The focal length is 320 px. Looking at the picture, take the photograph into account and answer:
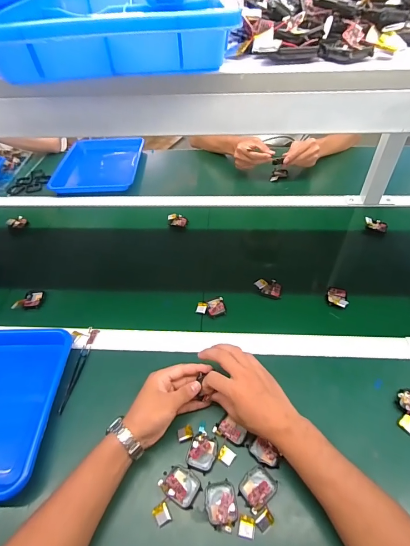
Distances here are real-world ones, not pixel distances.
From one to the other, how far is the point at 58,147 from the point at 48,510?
1039 millimetres

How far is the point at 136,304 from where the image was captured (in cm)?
62.5

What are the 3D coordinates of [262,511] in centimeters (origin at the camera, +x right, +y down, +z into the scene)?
(7.0, 29.2, 39.1)

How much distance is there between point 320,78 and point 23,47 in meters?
0.250

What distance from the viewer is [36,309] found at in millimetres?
622

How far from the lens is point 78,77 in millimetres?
275

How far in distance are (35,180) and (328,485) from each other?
1.016 meters

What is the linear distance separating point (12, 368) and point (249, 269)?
93.1 cm

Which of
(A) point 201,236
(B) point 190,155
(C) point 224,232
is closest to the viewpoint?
(A) point 201,236

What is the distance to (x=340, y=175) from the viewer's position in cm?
108.3

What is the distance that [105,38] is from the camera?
0.258 m

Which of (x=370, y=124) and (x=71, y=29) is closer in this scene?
(x=71, y=29)

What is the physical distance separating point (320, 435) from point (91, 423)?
0.365 meters

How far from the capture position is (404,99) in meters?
0.290

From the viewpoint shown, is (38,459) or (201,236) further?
(201,236)

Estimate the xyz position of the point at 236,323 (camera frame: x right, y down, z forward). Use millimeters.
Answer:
(60, 96, 602)

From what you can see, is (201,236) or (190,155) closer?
(201,236)

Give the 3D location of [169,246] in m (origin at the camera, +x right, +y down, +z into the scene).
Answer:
(-0.090, -0.068, 0.812)

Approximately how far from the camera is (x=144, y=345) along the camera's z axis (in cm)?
60.0

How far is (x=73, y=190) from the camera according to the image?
915 mm

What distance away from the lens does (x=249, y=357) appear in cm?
46.5

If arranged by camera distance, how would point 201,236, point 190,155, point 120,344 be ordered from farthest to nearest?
point 190,155, point 201,236, point 120,344

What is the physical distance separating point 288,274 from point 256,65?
1013 mm
